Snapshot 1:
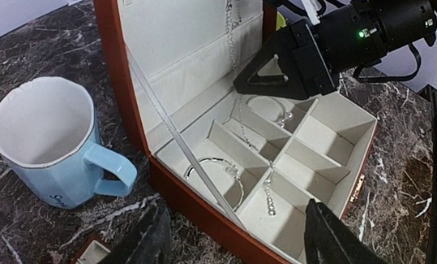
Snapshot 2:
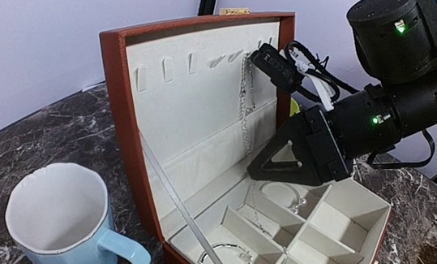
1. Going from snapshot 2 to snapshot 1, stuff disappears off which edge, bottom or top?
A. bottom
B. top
B.
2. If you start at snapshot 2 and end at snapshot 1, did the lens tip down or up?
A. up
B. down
B.
